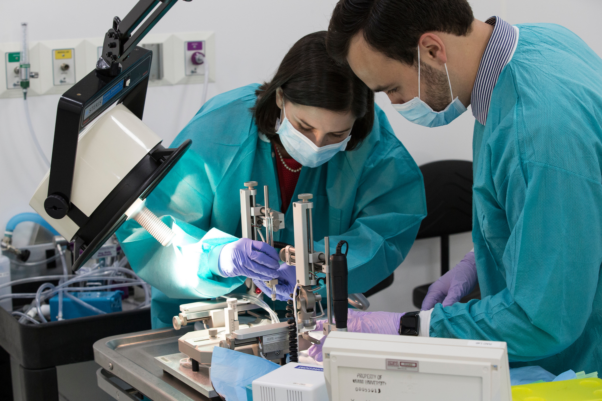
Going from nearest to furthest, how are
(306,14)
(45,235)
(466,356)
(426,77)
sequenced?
(466,356)
(426,77)
(45,235)
(306,14)

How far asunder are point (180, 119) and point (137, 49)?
4.47ft

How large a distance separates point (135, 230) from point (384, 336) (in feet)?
2.78

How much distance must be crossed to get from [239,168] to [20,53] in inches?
49.8

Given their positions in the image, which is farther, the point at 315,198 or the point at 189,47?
the point at 189,47

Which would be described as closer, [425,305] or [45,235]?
[425,305]

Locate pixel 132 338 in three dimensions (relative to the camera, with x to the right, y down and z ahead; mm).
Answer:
(-431, 354, 1395)

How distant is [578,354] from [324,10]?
2023 mm

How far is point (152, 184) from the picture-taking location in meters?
1.02

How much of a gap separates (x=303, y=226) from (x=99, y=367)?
45.6 inches

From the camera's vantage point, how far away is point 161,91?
2.39 m

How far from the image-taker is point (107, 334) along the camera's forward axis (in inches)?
71.0

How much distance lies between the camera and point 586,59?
3.48ft

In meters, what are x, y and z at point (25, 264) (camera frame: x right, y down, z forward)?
(-1.07, 0.25, 2.10)

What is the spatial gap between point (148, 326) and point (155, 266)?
0.56 meters

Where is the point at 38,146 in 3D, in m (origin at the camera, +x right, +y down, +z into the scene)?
(-1.07, -0.22, 2.21)

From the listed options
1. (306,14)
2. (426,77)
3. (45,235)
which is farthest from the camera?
(306,14)

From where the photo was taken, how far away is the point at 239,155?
1.47m

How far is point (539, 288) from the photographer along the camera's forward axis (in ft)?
2.99

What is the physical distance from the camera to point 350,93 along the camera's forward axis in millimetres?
1342

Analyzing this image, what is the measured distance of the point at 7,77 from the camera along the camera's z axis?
215 cm

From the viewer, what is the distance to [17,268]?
82.6 inches

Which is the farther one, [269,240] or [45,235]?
[45,235]
